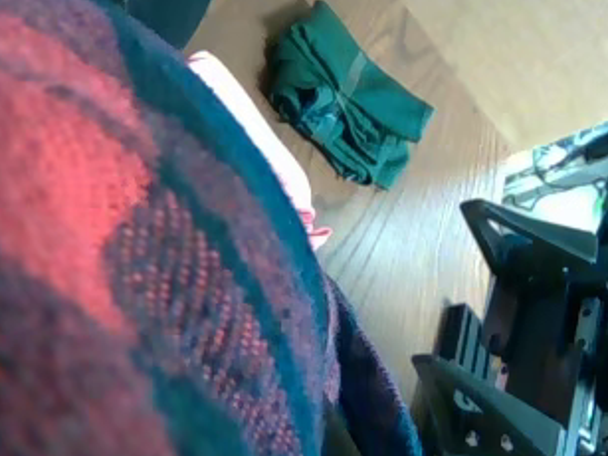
**Estimate depth: the green cloth at <349, 108>.**
23.8 inches.

**how long is the green cloth at <349, 108> actually, not in the image**
7.1 inches.

